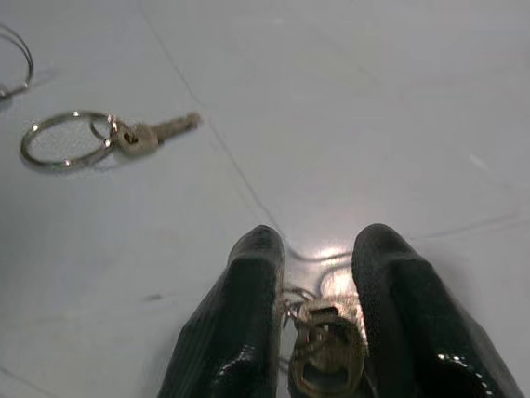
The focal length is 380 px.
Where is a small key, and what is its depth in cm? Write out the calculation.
Pixel: (140, 139)
Edge pixels: (115, 143), (192, 129)
Apparent size = √((192 − 115)² + (143 − 129)²) = 78 px
Real size ≈ 3.7 cm
Distance from the camera = focal length × real size ÷ apparent size = 380 × 3.7 ÷ 78 = 18.0 cm
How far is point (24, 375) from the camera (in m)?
0.110
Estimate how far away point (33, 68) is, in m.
0.212
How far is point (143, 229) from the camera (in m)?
0.148
